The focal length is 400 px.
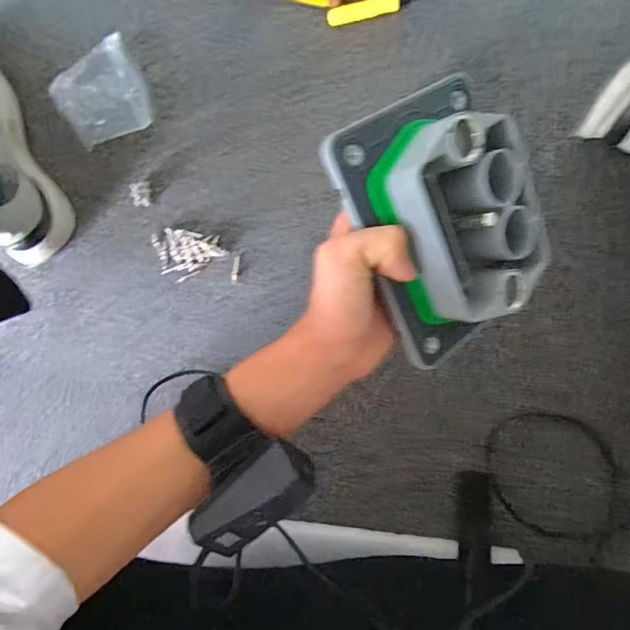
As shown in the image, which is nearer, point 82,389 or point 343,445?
point 343,445

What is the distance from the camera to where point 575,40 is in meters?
0.399

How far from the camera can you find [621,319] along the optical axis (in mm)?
401

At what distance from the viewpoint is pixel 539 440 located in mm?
418

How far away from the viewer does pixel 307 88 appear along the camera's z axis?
43.8 cm

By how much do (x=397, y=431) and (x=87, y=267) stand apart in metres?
0.406

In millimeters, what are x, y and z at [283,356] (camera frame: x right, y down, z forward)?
(-19, 25, 237)

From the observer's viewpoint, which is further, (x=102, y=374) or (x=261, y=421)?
(x=102, y=374)

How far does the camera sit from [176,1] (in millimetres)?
458

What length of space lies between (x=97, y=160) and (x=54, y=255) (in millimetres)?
124

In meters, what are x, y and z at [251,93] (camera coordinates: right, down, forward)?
(-0.071, -0.248, 0.448)

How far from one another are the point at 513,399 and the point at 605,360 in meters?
0.096

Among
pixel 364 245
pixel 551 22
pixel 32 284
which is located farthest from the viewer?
pixel 32 284

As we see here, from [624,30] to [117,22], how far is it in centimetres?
54.3

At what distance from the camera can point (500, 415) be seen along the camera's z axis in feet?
1.390

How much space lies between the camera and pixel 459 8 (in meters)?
0.416

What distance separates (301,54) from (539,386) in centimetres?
43.5

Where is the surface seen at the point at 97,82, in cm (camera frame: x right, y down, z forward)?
(-23.6, -25.3, 43.7)

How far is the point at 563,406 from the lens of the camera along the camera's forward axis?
1.359ft

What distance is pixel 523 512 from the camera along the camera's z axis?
1.353ft

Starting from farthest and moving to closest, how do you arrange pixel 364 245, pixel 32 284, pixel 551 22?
pixel 32 284 → pixel 551 22 → pixel 364 245

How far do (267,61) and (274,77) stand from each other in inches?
0.76

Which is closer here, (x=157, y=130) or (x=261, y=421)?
(x=261, y=421)
